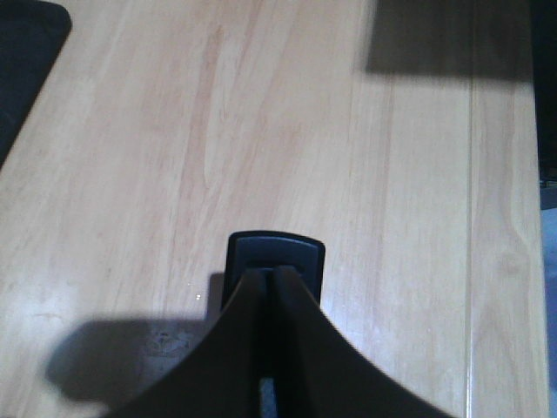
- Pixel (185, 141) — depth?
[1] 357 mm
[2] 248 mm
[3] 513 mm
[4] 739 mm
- 2
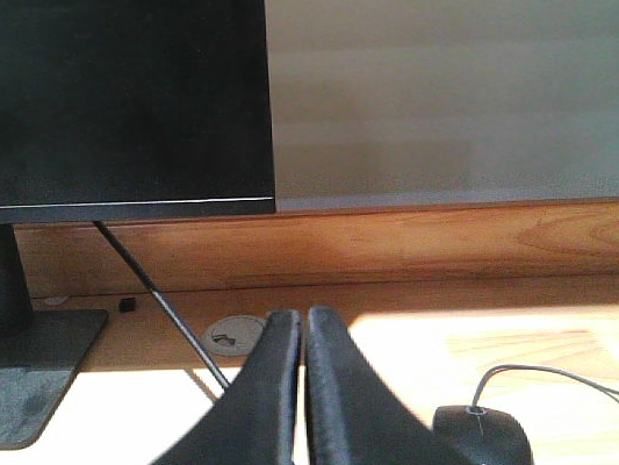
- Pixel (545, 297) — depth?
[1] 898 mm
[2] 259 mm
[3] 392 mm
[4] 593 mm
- 4
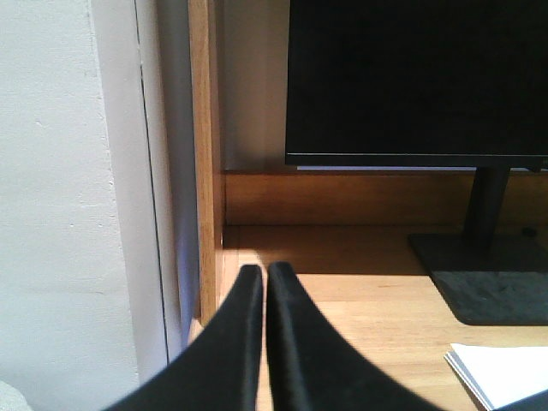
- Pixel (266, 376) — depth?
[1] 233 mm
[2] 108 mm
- 2
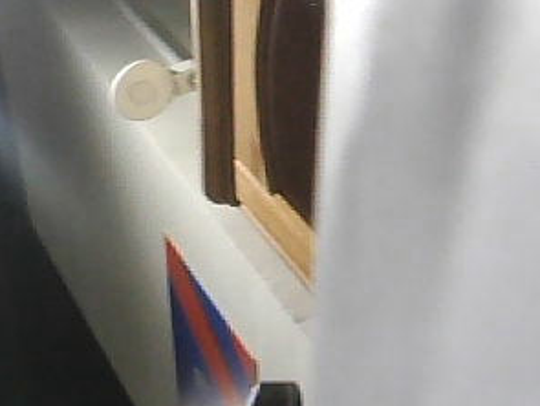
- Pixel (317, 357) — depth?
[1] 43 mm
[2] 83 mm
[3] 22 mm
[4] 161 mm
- 2
